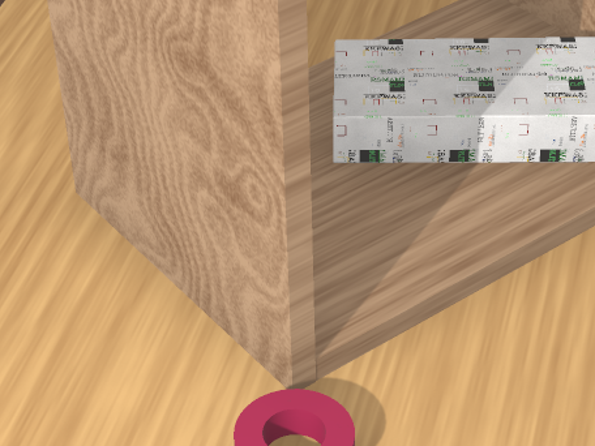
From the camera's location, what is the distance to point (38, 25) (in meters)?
1.107

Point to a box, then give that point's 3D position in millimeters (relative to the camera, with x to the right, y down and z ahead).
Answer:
(478, 101), at (110, -74, 925)

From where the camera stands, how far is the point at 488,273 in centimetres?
86.5

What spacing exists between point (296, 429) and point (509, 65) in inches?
11.79

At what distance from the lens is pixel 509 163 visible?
0.934 metres

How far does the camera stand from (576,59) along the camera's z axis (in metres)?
0.958

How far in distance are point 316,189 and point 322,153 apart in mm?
37

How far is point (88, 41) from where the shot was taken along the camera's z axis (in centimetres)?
83.6

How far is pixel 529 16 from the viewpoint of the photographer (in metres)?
1.066

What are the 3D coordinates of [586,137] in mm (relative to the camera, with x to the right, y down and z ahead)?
(174, -51, 921)

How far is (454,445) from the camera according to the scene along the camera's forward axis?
0.776m

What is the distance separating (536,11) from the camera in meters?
1.062

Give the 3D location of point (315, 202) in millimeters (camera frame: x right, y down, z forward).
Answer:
(11, -12, 909)

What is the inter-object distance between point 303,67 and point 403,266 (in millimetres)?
209

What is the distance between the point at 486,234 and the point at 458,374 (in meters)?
0.103
